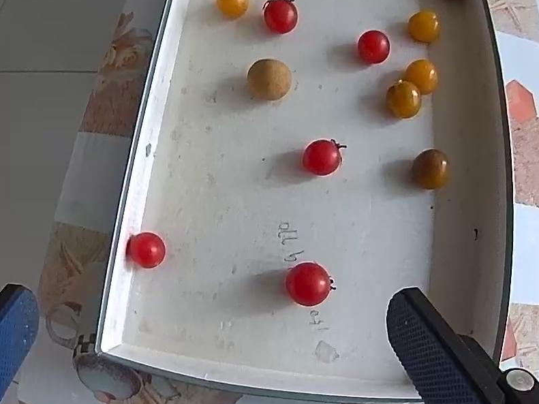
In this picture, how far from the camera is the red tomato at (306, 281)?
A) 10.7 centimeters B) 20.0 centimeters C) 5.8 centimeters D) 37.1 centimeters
B
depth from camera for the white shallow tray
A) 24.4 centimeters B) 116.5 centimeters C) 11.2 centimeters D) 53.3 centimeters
A
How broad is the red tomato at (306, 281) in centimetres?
2.2 centimeters
